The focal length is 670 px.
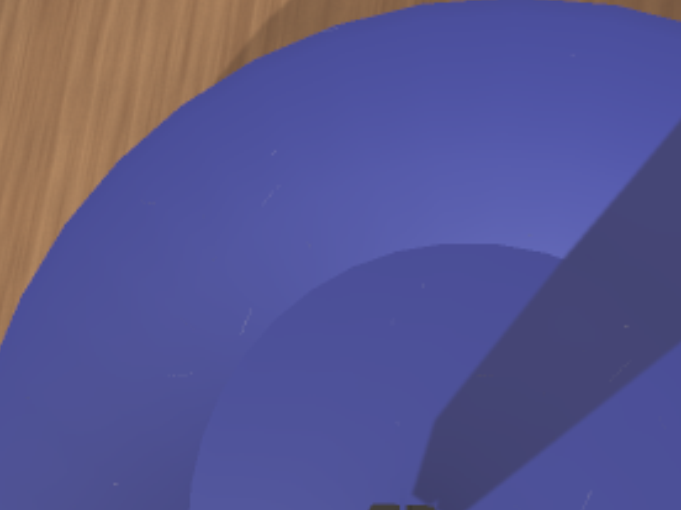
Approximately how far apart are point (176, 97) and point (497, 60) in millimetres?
70

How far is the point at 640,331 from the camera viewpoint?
109 millimetres

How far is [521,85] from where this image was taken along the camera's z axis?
0.112m

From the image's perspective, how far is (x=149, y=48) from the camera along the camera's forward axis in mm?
151

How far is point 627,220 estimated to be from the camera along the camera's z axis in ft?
0.357

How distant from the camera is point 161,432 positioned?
0.422ft

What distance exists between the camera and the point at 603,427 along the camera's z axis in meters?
0.109

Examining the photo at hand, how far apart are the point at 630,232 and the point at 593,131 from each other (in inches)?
0.70

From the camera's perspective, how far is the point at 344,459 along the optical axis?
121 mm

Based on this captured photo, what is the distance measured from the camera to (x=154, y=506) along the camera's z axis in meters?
0.127

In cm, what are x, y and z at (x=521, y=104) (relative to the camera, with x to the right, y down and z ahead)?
(3.1, -2.5, 11.2)

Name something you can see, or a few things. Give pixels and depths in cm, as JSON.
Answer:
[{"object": "plate", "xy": [534, 358], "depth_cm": 11.4}]

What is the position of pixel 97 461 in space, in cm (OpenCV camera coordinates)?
(-4.5, 3.9, 12.7)
